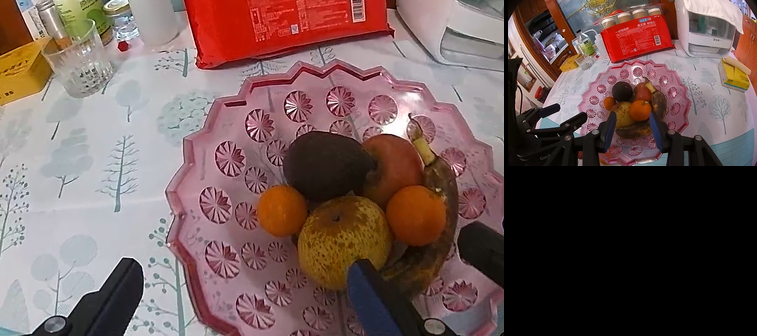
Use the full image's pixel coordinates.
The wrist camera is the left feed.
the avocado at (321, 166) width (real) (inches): 2.5
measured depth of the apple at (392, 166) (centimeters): 21.5
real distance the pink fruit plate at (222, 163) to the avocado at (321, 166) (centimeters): 7.8
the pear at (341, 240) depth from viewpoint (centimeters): 18.9
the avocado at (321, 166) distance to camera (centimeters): 21.5
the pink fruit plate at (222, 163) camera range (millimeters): 243
